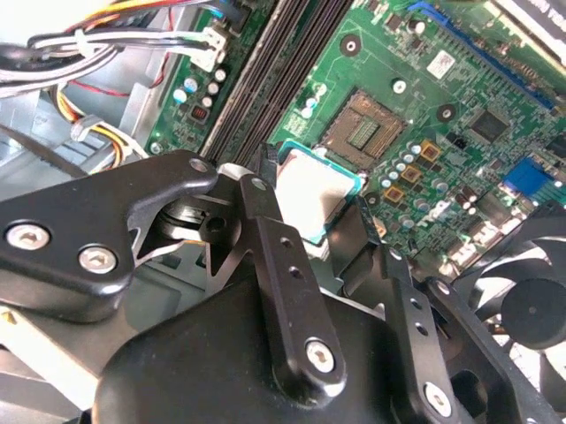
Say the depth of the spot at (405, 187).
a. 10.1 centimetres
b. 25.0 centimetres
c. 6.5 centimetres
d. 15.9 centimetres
b
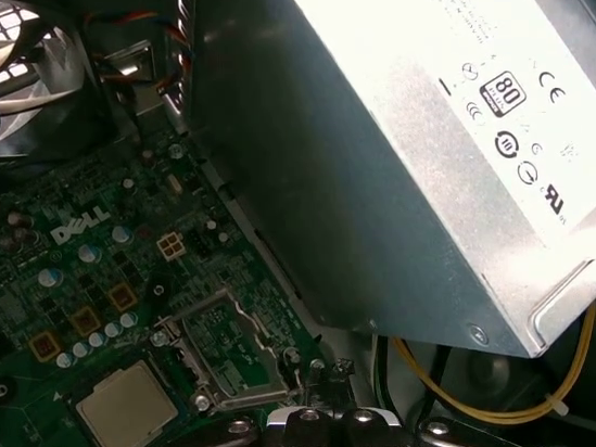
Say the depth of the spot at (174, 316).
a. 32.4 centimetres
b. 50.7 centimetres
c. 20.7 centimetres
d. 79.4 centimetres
c
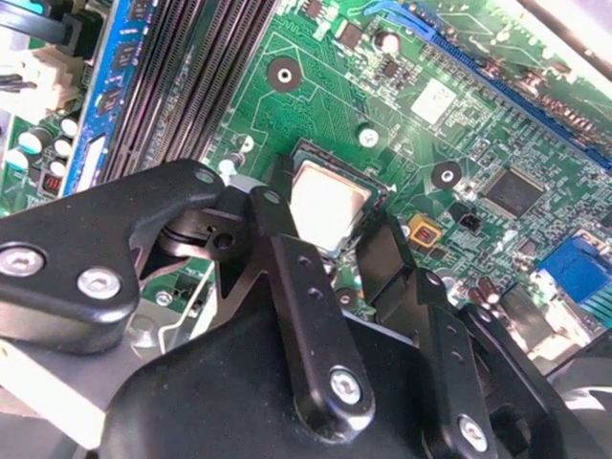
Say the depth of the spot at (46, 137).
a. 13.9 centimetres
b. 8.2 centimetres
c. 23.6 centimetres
a
